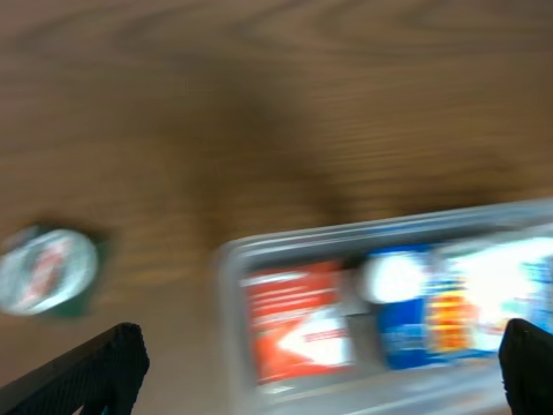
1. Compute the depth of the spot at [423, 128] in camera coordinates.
It's 15.5 in away.
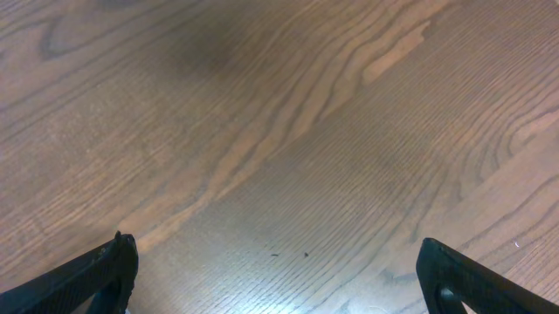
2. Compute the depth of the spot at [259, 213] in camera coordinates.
It's 12.7 in away.
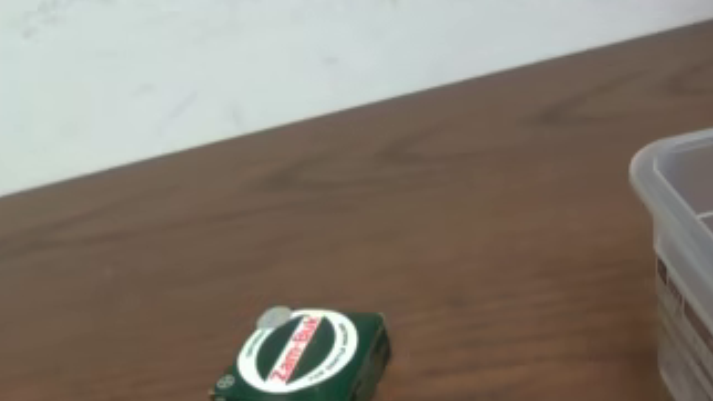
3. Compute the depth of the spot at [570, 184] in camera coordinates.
It's 17.6 in away.
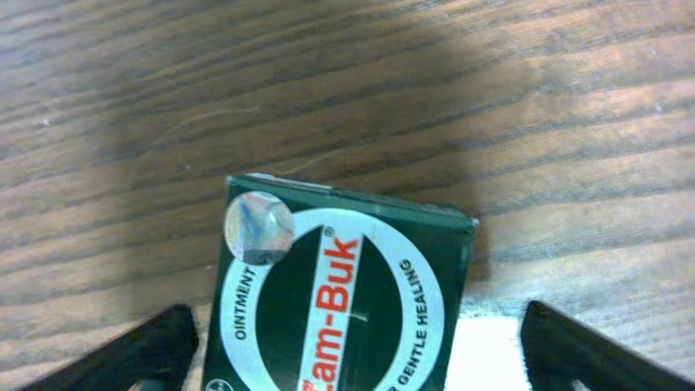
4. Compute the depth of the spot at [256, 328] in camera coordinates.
It's 3.5 in away.
